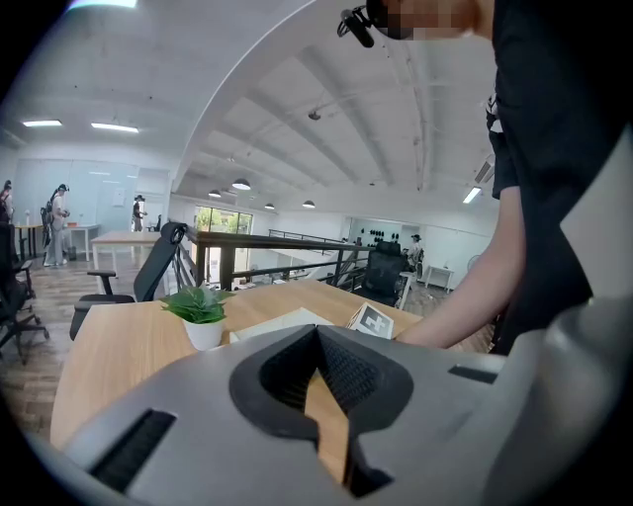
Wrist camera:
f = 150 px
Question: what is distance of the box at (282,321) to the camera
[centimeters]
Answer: 39.6cm

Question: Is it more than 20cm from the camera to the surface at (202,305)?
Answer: yes

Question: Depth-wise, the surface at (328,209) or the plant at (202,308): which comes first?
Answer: the plant at (202,308)

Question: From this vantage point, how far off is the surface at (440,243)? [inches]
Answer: 174.3in

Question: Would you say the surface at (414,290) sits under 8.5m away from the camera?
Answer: yes

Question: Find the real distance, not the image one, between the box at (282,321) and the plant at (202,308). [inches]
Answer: 8.3in

